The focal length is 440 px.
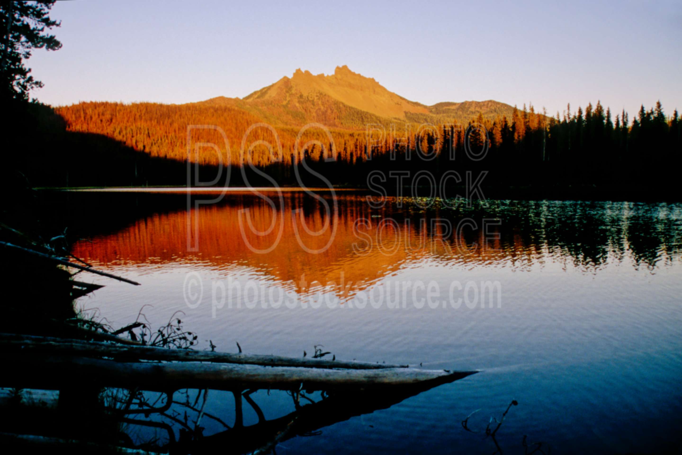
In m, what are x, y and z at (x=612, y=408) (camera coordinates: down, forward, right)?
(3.41, 8.23, 5.11)

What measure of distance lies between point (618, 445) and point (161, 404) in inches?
309

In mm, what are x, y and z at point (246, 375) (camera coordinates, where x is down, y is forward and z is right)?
(1977, 5855, -1268)

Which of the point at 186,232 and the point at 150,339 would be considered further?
the point at 186,232

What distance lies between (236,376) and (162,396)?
3.49 metres

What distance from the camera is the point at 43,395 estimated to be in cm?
539

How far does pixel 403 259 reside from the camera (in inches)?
987

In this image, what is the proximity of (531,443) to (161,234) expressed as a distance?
3268 cm

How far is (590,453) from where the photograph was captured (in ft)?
22.5

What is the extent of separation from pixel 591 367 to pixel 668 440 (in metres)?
3.09

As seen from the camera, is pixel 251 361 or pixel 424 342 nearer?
pixel 251 361

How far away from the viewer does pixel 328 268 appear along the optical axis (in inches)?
899

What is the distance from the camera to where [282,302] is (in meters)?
16.4

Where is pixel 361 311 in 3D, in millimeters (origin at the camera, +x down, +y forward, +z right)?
(2902, 15227, 704)

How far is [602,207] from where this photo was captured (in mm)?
54938

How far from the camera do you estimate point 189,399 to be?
27.5 feet

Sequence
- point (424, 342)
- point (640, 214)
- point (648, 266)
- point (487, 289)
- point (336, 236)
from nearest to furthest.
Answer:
point (424, 342)
point (487, 289)
point (648, 266)
point (336, 236)
point (640, 214)

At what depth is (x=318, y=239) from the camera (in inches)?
1288

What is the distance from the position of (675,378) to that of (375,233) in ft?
88.9

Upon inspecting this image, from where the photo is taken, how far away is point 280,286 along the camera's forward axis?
19.0 meters

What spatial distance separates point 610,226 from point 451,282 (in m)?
25.8

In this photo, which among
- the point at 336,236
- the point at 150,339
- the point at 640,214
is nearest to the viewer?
the point at 150,339

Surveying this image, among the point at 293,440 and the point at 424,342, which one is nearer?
the point at 293,440
